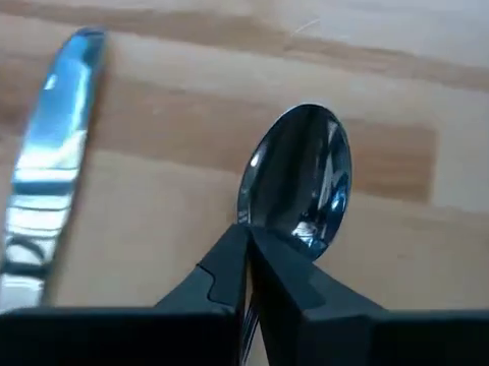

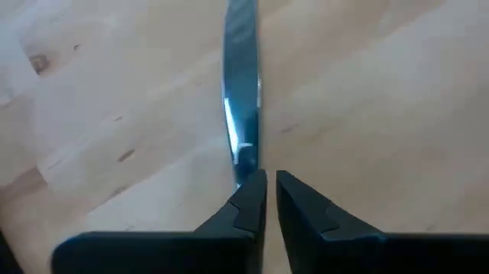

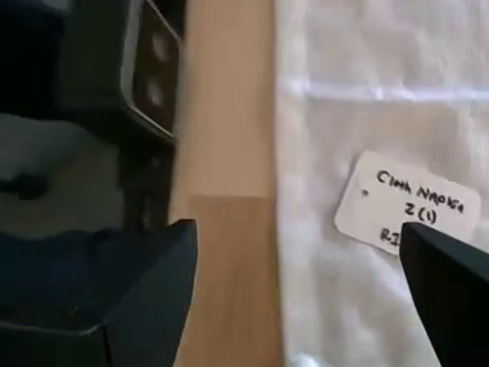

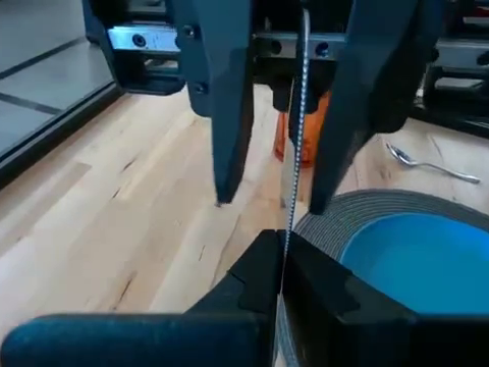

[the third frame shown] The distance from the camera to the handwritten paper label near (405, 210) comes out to 16.2 cm.
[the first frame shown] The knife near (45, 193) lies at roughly 10.4 cm from the camera.
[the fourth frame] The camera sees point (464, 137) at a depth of 60.1 cm.
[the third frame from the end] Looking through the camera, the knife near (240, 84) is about 14.3 cm away.
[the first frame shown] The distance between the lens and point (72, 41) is 10.6 cm.
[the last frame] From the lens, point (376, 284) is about 30.9 cm away.
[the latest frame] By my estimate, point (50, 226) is 30.6 cm from the camera.
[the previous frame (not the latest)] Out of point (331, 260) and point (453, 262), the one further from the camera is point (331, 260).
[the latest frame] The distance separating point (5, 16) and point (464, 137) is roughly 371.5 cm.
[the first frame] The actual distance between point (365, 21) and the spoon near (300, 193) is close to 6.5 cm.
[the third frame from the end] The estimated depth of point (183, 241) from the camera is 3.4 cm.
